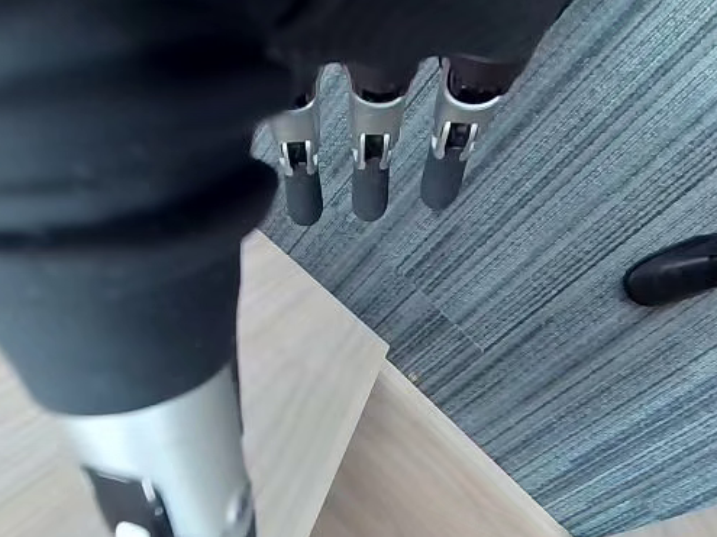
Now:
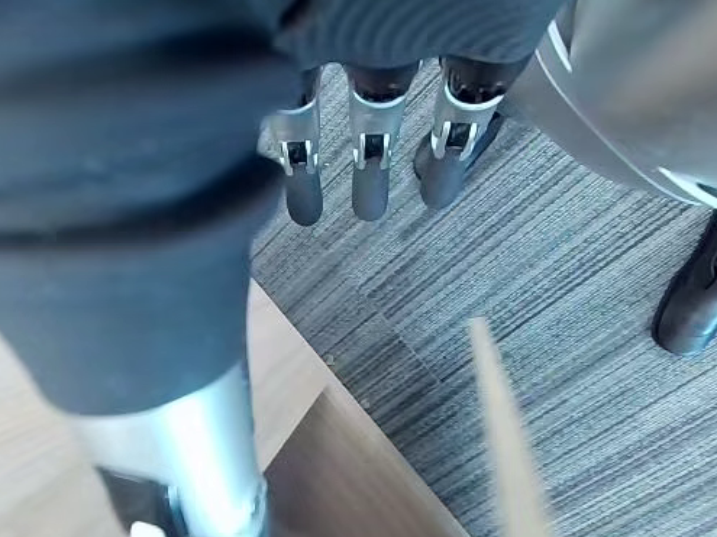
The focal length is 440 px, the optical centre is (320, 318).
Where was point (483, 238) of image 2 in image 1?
[518, 206]
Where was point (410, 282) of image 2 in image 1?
[447, 258]
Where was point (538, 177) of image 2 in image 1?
[571, 138]
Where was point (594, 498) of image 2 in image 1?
[645, 449]
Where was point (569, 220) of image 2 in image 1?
[608, 179]
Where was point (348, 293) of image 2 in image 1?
[386, 274]
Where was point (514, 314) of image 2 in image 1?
[556, 279]
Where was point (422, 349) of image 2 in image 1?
[464, 321]
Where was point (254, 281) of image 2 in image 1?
[294, 271]
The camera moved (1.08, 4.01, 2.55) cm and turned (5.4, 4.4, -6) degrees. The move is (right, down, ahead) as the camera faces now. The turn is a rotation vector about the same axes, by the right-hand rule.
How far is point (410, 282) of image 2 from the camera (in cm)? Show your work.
Match in image 1: (447, 258)
Lens distortion: small
Without the rotation = (447, 258) rotated by (-5.4, -4.4, 6) degrees = (414, 312)
Parallax in y = 312 − 282 = 30 px
Pixels from centre = 312 − 318 = -6 px
Depth = (focal length × move down − pixels from centre × move ahead) ÷ parallax = (440 × 4.01 − (-6) × 2.55) ÷ 30 = (1764.4 − (-15.3)) ÷ 30 = 1779.7 ÷ 30 = 59.3 cm
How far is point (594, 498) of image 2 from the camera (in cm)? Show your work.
Match in image 1: (645, 449)
Lens distortion: small
Without the rotation = (645, 449) rotated by (-5.4, -4.4, 6) degrees = (589, 519)
Parallax in y = 519 − 498 = 21 px
Pixels from centre = 519 − 318 = 201 px
Depth = (focal length × move down − pixels from centre × move ahead) ÷ parallax = (440 × 4.01 − 201 × 2.55) ÷ 21 = (1764.4 − 512.55) ÷ 21 = 1251.85 ÷ 21 = 59.6 cm
